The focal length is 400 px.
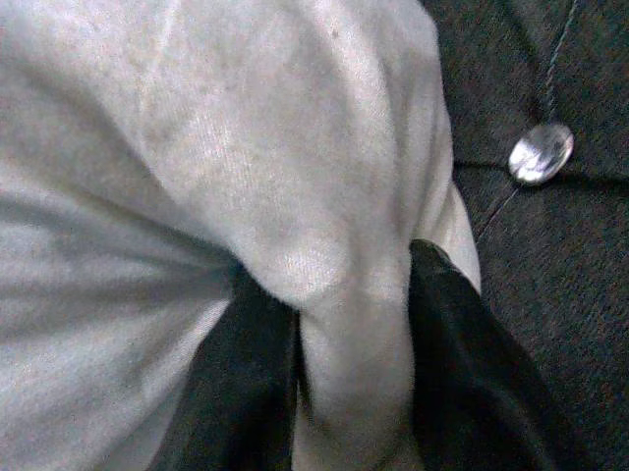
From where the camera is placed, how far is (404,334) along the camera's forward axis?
6.4 cm

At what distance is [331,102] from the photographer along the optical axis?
0.07 m

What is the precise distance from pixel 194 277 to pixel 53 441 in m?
0.04

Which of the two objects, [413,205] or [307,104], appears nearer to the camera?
[307,104]

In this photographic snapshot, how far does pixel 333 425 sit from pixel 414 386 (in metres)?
0.01

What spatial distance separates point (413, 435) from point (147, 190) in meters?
0.06

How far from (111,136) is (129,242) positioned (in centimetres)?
2.0

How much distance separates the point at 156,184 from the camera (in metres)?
0.06

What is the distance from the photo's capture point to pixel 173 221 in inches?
2.66

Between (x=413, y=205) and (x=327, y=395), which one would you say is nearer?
(x=327, y=395)

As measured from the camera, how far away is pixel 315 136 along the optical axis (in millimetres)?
63

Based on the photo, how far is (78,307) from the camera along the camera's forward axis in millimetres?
74

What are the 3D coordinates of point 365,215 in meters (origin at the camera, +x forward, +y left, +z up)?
(0.063, -0.008, 0.003)

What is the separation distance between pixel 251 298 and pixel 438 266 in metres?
0.03

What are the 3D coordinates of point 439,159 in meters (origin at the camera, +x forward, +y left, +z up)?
(0.098, -0.031, 0.018)

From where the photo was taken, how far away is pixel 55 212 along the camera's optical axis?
0.07 m

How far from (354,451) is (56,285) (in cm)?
6.0

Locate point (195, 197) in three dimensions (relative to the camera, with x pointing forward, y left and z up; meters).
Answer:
(0.058, 0.017, 0.005)

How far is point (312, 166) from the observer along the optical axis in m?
0.06

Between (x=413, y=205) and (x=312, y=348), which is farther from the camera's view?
(x=413, y=205)

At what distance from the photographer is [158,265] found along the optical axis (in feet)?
0.25
